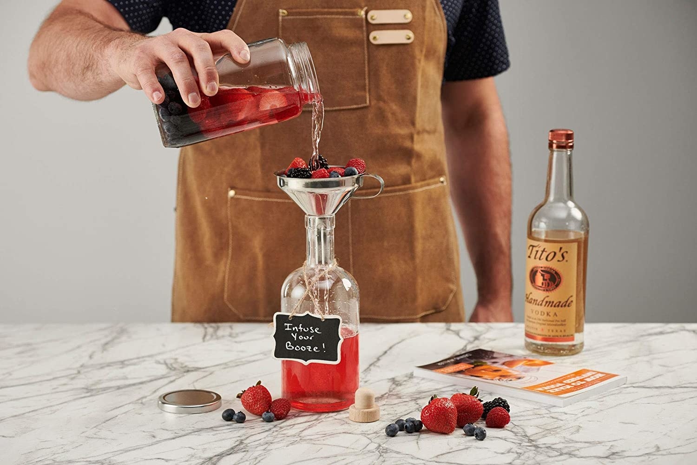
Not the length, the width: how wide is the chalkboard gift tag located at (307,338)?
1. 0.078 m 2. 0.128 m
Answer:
1
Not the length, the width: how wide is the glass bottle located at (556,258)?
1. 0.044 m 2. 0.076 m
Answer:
2
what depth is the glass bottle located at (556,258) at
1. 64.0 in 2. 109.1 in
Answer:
1
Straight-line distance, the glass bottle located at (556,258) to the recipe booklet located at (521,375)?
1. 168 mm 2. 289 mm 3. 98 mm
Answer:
1
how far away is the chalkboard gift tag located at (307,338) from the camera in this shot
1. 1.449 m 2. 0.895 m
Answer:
1
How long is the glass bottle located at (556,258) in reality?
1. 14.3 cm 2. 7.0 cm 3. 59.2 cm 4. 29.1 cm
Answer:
4
